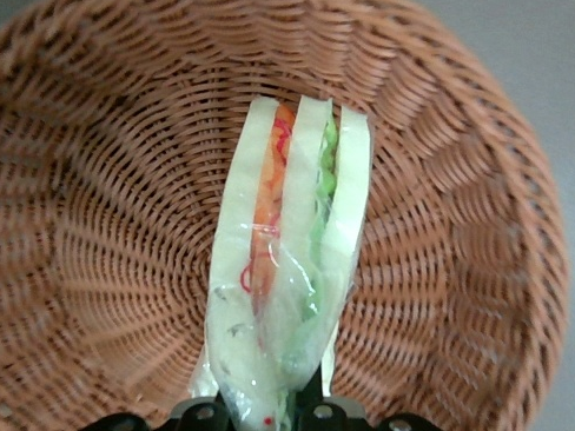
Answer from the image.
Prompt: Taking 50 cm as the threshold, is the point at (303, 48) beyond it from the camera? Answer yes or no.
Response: no

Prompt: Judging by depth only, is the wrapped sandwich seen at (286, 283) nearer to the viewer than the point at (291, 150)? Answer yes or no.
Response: yes

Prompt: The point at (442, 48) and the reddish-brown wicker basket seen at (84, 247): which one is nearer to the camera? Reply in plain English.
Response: Looking at the point at (442, 48) and the reddish-brown wicker basket seen at (84, 247), what sits nearer the lens is the point at (442, 48).

